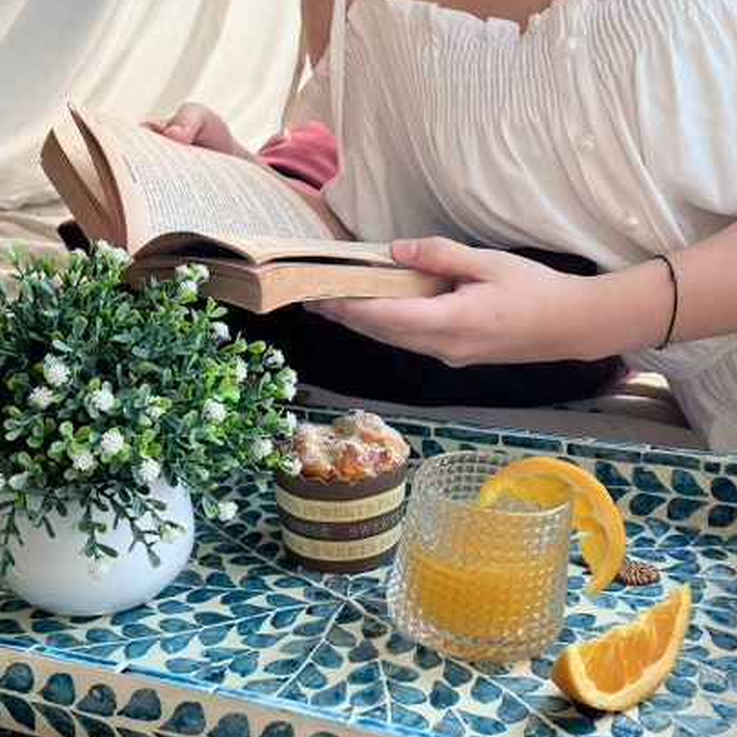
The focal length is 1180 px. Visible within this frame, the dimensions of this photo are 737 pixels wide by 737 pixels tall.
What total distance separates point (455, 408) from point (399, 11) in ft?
1.27

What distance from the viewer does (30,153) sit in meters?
2.25

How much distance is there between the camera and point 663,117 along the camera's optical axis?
0.95 metres

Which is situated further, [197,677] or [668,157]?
[668,157]

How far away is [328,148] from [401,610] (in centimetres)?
87

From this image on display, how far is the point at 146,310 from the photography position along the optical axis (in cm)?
72

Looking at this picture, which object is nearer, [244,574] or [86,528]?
[86,528]

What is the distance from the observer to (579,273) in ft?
3.37

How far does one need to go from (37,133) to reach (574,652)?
1969 mm

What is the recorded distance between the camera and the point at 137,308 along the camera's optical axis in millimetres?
716

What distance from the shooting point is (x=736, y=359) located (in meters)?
1.04

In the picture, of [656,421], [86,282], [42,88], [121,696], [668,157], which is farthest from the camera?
[42,88]

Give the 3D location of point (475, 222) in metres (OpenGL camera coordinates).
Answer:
(0.10, 0.13, -1.07)

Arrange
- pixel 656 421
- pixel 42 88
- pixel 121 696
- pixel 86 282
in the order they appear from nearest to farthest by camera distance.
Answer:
pixel 121 696, pixel 86 282, pixel 656 421, pixel 42 88

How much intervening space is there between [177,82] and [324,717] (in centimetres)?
219

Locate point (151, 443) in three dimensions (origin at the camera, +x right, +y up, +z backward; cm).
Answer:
(-12, -4, -66)

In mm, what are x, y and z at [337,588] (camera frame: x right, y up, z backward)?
(-20, -143, -761)

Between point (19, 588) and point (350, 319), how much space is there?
0.30 metres

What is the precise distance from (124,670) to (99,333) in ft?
0.64

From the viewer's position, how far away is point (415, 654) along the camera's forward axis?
680 mm

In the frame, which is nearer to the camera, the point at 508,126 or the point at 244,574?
the point at 244,574

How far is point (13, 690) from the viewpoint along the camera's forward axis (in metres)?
0.63

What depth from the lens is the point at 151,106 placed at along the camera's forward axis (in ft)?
8.38
